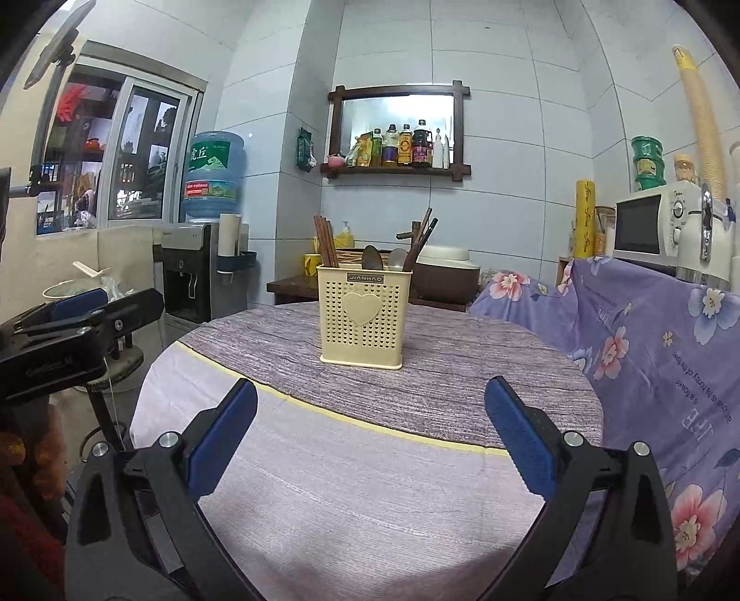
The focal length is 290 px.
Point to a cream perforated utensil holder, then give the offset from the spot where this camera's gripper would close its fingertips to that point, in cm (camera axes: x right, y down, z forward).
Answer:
[363, 319], offset (-1.2, -0.5, 29.7)

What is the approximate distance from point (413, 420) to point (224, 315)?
1058 millimetres

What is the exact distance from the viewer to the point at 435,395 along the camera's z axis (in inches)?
14.30

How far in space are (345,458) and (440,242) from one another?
4.108 ft

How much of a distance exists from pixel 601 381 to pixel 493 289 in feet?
1.57

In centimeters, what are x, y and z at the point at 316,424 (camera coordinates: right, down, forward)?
(-6.0, 14.0, 29.0)

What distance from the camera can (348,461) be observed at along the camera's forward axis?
238 mm

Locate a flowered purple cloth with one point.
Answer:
(648, 333)

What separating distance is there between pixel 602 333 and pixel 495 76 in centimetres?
136.5

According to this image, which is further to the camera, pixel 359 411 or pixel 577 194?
pixel 577 194

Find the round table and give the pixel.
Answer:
(463, 379)

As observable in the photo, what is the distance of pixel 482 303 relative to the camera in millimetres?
901

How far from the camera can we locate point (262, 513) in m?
0.16

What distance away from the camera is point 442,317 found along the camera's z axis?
2.399 feet

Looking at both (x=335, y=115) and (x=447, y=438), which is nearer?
(x=447, y=438)

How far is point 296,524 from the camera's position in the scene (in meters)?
0.16

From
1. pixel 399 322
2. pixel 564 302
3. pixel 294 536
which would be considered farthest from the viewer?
pixel 564 302

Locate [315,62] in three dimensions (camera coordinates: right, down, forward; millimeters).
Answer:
(-298, -1274, 1119)

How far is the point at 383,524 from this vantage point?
0.17 m

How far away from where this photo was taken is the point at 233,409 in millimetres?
87
